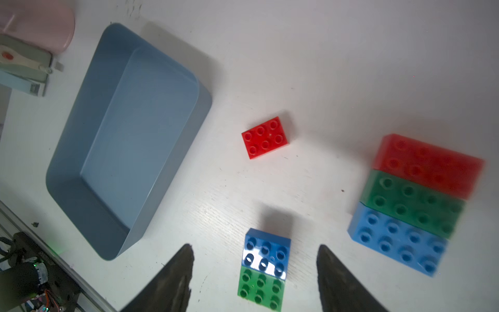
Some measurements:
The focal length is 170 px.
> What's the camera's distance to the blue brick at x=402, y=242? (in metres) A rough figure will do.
0.15 m
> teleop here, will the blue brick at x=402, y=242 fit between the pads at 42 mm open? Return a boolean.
True
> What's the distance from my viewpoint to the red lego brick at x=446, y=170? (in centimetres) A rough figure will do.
14 cm
